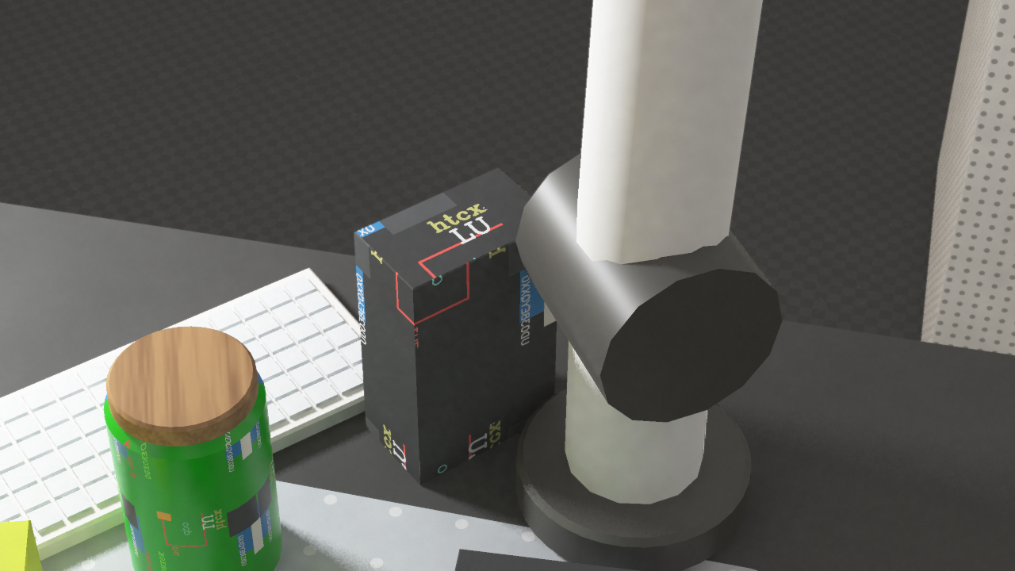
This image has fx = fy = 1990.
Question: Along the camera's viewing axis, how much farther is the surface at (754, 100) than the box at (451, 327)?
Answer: 188.0 cm

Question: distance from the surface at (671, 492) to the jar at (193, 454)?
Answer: 28.9 cm

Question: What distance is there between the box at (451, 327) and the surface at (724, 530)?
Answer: 20.3 cm

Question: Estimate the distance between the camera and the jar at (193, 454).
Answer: 107.1 cm

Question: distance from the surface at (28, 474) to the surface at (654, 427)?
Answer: 38.7 cm

